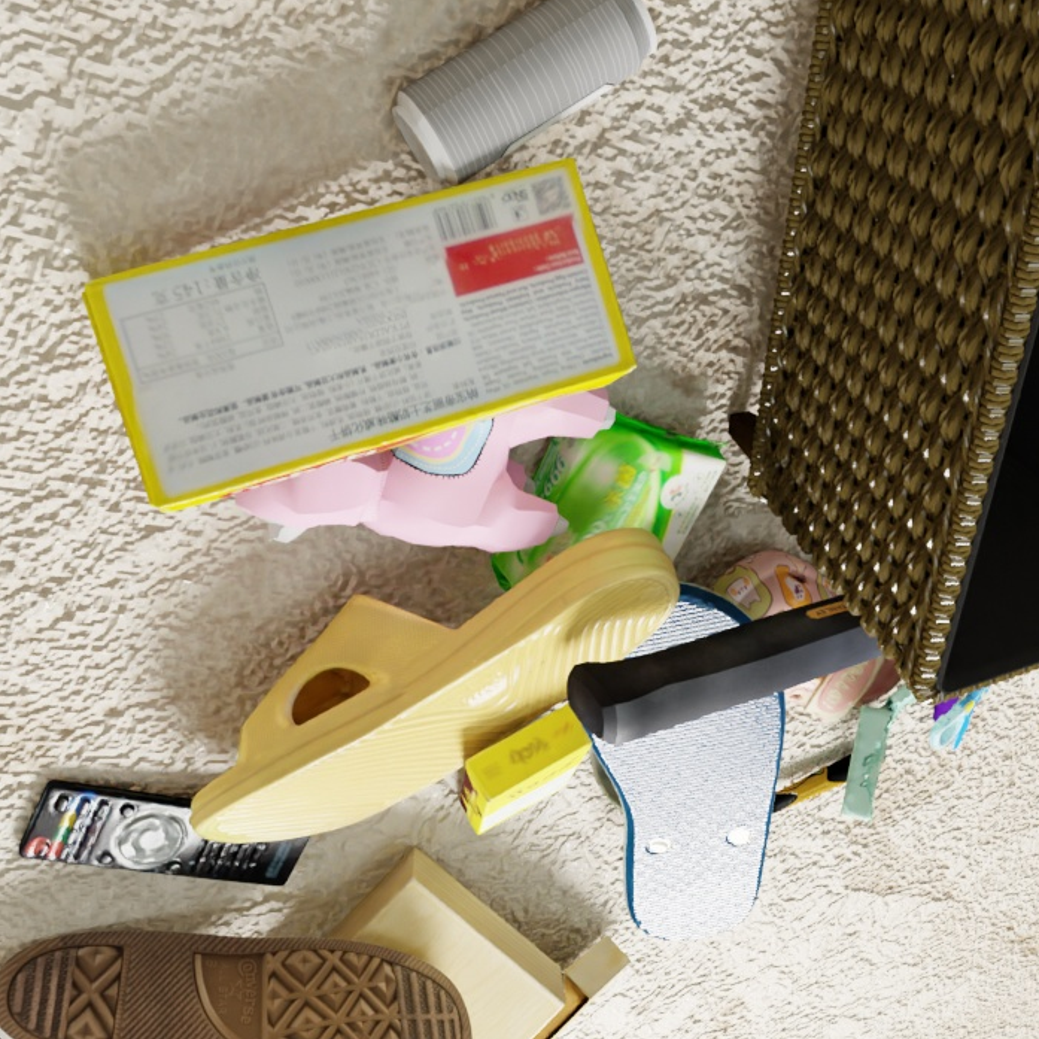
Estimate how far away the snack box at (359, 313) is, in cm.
55.1
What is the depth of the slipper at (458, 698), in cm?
67.8
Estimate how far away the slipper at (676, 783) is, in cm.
80.6
